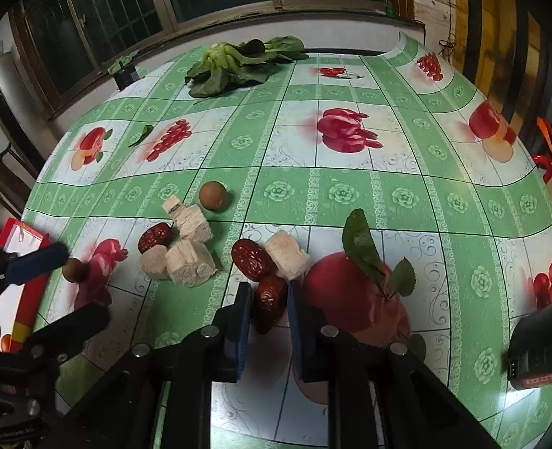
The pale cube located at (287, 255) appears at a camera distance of 12.1 cm.
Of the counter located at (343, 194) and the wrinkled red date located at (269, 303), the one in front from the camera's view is the wrinkled red date.
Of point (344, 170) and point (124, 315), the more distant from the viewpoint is point (344, 170).
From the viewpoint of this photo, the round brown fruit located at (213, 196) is 15.2 cm away.
